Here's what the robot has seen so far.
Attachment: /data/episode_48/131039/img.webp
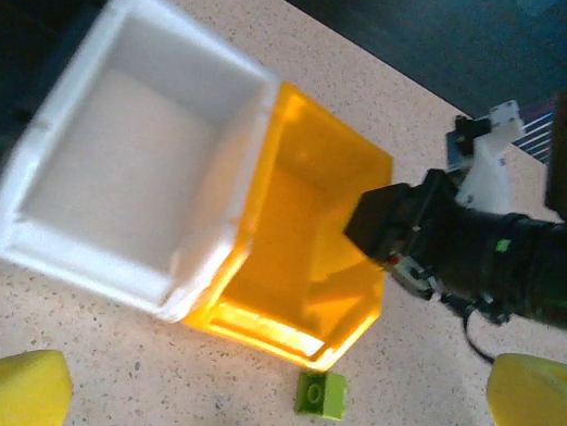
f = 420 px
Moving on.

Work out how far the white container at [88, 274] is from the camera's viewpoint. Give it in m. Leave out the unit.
0.236
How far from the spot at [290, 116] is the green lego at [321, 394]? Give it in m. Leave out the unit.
0.212
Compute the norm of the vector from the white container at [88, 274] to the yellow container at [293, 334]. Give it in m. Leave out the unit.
0.140
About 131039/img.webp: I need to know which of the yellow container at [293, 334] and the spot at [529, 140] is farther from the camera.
spot at [529, 140]
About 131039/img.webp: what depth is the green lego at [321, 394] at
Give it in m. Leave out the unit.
0.313
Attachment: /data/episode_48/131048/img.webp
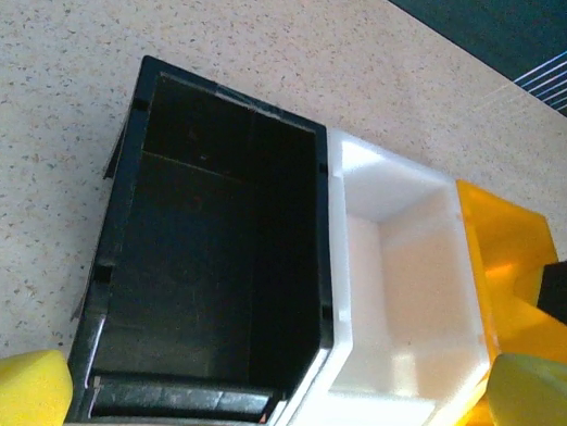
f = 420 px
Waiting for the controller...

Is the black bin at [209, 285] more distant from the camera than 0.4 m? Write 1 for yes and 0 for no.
0
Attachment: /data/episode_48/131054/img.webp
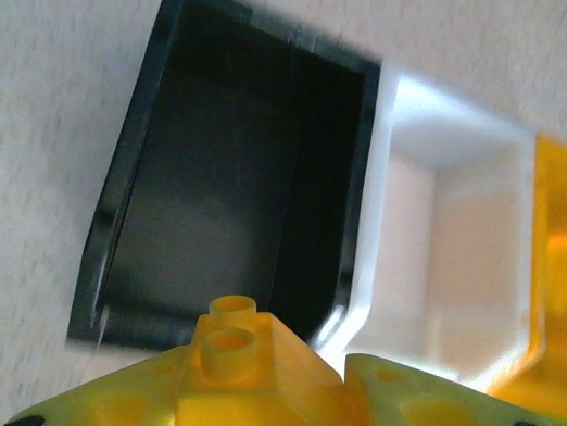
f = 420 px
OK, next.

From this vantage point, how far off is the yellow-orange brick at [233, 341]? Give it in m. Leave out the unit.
0.074
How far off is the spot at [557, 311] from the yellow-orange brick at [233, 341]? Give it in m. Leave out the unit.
0.365
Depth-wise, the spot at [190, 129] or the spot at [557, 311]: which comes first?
spot at [190, 129]
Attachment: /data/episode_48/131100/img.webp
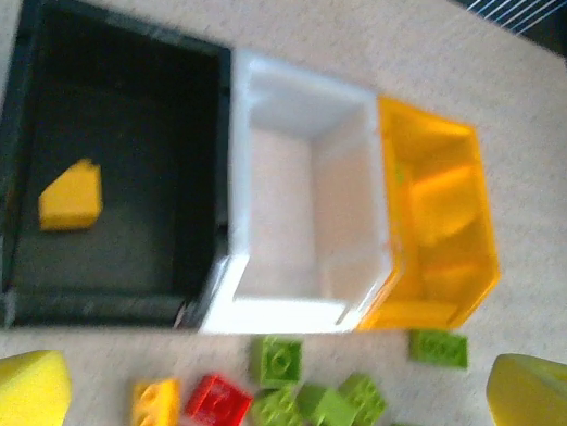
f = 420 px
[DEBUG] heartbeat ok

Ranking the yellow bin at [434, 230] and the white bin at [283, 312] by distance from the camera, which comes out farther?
yellow bin
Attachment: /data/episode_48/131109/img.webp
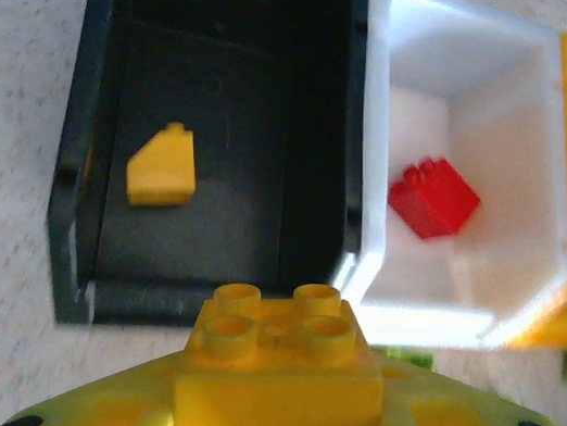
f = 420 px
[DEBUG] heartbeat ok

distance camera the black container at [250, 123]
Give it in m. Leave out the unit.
0.254
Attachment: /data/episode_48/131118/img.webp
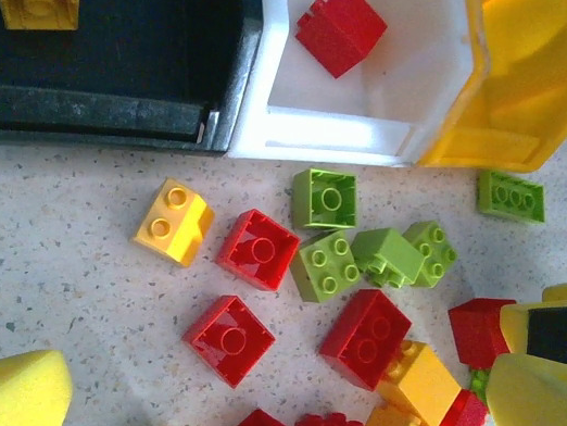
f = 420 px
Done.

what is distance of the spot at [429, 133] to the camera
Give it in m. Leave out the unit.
0.246
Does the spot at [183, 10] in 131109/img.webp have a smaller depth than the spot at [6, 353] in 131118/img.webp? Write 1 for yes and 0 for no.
0
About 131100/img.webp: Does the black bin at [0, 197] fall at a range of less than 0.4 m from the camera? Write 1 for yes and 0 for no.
1
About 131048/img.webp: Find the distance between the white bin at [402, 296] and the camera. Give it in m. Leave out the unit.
0.342
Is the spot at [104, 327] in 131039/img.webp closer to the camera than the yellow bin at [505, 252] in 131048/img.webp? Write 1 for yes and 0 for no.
1
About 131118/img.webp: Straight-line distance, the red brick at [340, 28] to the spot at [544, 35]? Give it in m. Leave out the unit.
0.164
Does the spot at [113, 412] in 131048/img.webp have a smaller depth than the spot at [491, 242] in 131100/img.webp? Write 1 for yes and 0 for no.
1
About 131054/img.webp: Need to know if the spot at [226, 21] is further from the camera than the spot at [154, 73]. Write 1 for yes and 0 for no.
1
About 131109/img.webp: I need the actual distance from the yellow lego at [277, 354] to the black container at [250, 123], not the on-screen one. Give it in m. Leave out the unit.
0.202
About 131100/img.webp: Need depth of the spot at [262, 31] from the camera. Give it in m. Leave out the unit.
0.397
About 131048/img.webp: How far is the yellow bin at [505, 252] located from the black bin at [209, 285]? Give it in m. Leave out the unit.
0.266
